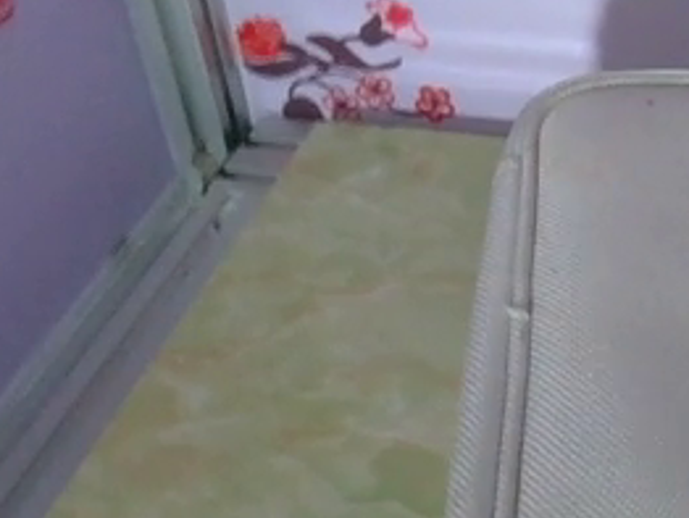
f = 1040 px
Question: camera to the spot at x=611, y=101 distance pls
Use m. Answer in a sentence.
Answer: From where the picture was taken, the spot at x=611, y=101 is about 0.328 m away.

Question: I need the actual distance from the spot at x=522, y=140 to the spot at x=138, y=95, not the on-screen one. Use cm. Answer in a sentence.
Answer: The estimated distance from the spot at x=138, y=95 to the spot at x=522, y=140 is 25.8 cm.

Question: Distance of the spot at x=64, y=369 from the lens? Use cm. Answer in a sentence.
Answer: The z-distance from the camera to the spot at x=64, y=369 is 45.1 cm.

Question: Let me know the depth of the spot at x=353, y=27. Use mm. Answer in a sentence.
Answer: The spot at x=353, y=27 is at a depth of 524 mm.

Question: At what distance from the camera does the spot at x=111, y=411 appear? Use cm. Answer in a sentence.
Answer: Measured from the camera, the spot at x=111, y=411 is 41.2 cm away.

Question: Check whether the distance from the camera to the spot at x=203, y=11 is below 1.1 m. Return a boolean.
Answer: true

